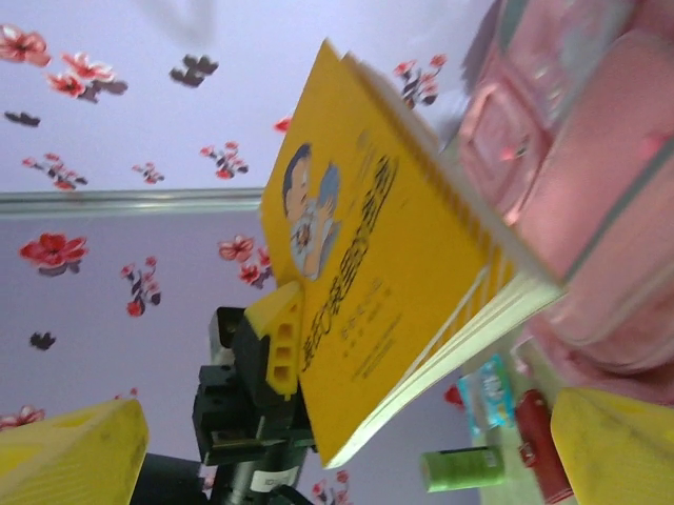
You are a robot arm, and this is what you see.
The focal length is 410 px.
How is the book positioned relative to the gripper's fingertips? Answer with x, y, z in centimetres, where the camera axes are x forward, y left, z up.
(6.6, -2.2, 3.7)
